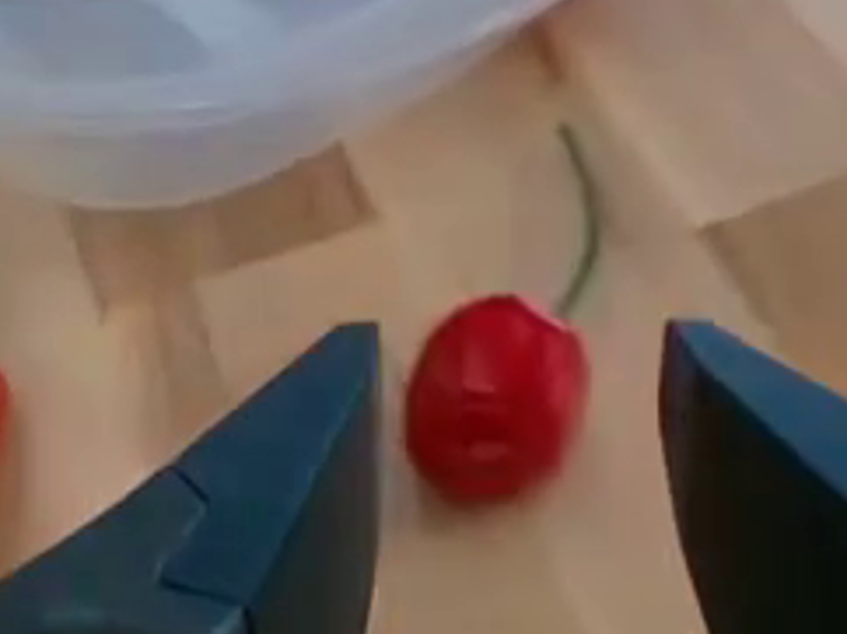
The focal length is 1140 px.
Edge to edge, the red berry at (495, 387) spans 0.02 metres.
